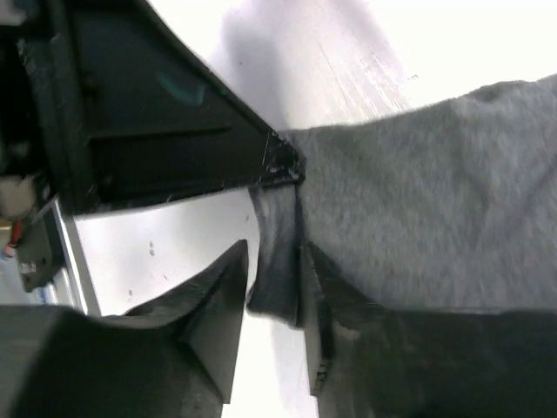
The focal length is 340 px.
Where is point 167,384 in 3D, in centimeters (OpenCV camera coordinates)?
(-2.2, 3.3, 6.3)

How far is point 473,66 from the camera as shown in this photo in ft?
0.381

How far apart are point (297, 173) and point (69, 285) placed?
0.248 metres

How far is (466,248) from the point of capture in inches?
4.50

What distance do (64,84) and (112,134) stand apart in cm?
1.7

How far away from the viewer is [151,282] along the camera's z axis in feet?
0.728

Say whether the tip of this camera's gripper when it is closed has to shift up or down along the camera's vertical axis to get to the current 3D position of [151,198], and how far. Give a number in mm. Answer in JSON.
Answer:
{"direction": "up", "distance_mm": 21}

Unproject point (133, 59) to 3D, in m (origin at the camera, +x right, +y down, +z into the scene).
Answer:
(-0.046, -0.045, 0.103)

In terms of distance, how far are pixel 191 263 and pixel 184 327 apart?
134mm

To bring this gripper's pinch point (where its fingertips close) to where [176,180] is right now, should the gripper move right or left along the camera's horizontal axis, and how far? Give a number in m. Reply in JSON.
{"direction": "left", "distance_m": 0.032}

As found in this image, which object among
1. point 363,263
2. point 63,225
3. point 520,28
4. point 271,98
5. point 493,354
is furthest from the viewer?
point 63,225

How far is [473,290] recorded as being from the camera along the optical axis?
113 mm

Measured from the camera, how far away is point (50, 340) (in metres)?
0.036

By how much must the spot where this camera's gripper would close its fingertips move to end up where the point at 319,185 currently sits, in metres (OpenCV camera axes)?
(0.020, -0.028, 0.001)

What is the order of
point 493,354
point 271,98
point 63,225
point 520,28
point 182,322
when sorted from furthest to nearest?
1. point 63,225
2. point 271,98
3. point 520,28
4. point 182,322
5. point 493,354

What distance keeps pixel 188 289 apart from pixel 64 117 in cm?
5.7

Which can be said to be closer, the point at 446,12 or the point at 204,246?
the point at 446,12

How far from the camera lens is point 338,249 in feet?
0.476

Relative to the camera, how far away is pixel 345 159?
0.143 meters

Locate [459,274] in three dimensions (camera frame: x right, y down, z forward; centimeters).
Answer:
(5.9, 2.3, 11.6)

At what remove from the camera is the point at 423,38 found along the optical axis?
0.411ft

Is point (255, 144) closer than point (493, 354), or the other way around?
point (493, 354)

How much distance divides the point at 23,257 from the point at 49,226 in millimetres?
58

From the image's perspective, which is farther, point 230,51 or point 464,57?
point 230,51

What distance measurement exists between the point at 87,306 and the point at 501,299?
0.282 m

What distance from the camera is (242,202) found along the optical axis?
0.579 feet

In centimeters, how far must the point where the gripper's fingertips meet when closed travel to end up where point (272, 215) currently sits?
1.5
